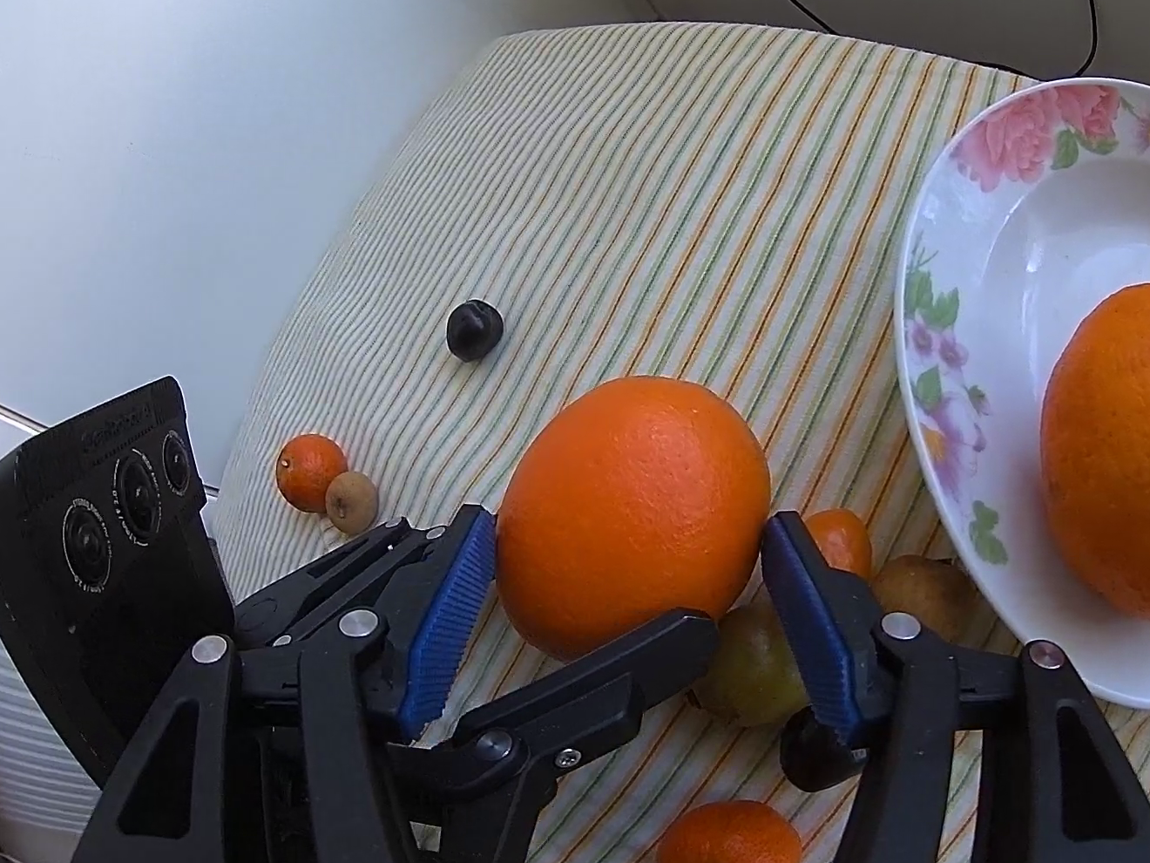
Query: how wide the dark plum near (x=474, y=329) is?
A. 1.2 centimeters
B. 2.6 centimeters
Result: B
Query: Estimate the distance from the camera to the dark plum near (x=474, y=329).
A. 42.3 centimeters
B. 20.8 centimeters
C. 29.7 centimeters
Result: B
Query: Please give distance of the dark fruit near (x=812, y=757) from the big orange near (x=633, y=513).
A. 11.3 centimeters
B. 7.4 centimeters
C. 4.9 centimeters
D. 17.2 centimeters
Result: B
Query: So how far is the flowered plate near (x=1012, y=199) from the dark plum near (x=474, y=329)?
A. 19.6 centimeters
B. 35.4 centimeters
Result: A
